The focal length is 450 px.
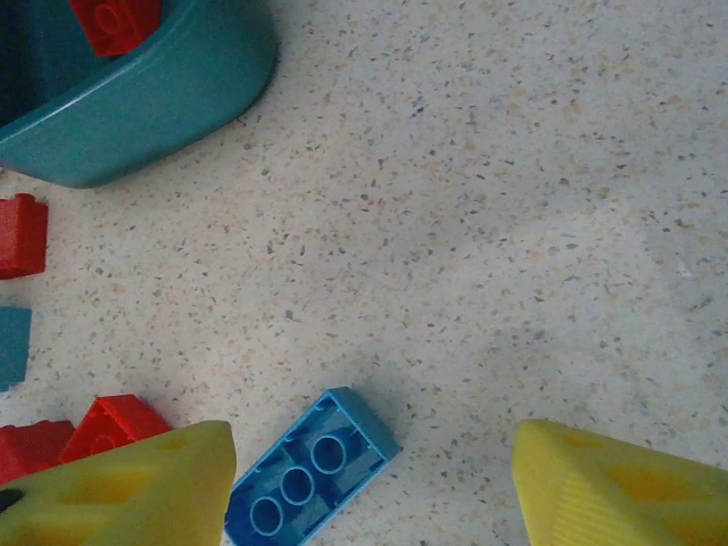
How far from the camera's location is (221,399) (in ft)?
0.63

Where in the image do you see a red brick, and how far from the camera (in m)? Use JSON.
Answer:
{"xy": [113, 19], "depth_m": 0.228}

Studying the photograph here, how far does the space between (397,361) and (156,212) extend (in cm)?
14.2

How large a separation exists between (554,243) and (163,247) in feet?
0.58

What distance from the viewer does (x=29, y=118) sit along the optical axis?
15.9 centimetres

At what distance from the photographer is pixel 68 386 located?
0.22 metres

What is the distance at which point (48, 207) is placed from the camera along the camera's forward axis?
244 mm

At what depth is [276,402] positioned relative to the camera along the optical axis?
0.18m

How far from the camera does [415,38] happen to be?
19.3 centimetres

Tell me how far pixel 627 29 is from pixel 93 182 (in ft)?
0.79

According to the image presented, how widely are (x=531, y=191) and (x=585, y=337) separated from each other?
0.06 meters

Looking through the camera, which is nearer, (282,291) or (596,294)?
(596,294)

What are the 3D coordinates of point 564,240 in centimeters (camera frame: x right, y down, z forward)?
(7.2, -1.3, 16.1)

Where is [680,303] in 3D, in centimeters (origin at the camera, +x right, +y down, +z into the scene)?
(10.5, 0.9, 14.7)

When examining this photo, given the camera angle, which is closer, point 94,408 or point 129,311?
point 94,408

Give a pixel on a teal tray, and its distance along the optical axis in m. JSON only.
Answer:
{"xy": [149, 96], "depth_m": 0.168}

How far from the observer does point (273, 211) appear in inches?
7.88

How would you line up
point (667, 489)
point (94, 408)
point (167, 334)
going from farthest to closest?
point (167, 334), point (94, 408), point (667, 489)

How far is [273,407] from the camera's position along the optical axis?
0.18m
